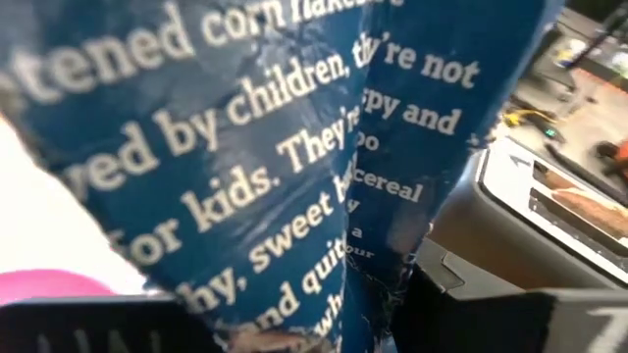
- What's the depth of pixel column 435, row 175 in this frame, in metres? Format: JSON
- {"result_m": 0.066}
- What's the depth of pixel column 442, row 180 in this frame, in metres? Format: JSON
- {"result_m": 0.066}
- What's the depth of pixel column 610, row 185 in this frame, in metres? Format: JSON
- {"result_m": 2.116}
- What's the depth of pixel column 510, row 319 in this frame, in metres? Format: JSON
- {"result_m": 0.045}
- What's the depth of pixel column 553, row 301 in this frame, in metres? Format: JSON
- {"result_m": 0.038}
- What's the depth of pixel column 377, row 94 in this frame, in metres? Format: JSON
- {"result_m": 0.062}
